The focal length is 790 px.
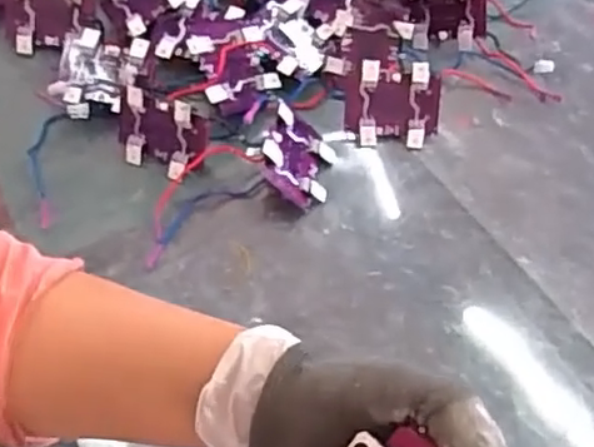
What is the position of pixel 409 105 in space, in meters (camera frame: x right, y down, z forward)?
(0.117, -0.122, 0.821)

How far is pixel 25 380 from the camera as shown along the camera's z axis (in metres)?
0.374

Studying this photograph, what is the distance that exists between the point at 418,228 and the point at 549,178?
0.151 metres

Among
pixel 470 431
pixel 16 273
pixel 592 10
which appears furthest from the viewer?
pixel 592 10

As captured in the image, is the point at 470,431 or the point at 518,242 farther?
the point at 518,242

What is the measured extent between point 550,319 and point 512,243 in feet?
0.277

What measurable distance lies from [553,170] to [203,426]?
56.3cm

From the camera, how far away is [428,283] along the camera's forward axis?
2.392 feet

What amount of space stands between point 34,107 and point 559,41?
59.8cm

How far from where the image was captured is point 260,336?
36.2cm

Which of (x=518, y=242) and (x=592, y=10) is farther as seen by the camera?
(x=592, y=10)

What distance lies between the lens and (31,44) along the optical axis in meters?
0.899

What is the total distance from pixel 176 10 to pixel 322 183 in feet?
0.871

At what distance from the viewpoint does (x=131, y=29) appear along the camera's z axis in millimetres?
893

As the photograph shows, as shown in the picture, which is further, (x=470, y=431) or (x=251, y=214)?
(x=251, y=214)

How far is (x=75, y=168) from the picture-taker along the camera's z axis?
836mm

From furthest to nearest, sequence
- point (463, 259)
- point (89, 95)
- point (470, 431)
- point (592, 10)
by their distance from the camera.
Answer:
point (592, 10)
point (89, 95)
point (463, 259)
point (470, 431)

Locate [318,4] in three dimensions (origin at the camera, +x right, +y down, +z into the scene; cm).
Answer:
(2.5, -25.3, 92.0)

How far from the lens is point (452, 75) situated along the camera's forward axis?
0.885m

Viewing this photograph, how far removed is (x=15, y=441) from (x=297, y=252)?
1.271 ft

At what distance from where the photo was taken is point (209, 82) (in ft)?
2.698

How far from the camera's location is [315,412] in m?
0.328

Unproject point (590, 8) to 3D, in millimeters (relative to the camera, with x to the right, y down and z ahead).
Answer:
(361, -265, 960)
